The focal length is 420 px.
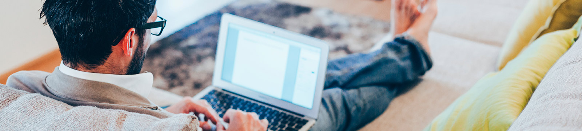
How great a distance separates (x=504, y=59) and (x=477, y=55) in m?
0.21

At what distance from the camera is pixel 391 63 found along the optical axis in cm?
140

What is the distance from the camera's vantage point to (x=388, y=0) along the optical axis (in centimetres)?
322

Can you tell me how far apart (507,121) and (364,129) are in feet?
1.71

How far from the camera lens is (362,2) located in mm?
3213

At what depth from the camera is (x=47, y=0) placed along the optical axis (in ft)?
2.50

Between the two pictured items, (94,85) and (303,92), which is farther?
(303,92)

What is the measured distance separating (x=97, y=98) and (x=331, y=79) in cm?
77

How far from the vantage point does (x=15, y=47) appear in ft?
6.96

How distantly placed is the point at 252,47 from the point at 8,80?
0.58 metres

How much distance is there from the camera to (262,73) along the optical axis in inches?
47.4

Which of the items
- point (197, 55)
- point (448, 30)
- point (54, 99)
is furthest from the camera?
point (197, 55)

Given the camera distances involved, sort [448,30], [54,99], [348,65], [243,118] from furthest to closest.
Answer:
1. [448,30]
2. [348,65]
3. [243,118]
4. [54,99]

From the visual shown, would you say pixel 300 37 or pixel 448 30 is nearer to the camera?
pixel 300 37

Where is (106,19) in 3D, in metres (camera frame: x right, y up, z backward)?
(-0.33, 0.08, -0.75)

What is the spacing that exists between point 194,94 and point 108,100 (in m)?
1.27

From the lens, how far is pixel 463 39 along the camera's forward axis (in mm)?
1718

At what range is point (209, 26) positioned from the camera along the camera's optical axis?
2689 mm

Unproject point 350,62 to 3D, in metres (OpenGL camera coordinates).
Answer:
(0.20, 0.01, -1.45)

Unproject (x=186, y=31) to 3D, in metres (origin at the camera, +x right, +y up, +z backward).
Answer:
(-0.65, 0.21, -2.62)

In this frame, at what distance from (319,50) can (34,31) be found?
1799 millimetres

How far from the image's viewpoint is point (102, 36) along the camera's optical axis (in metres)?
0.77

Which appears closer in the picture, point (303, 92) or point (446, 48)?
point (303, 92)
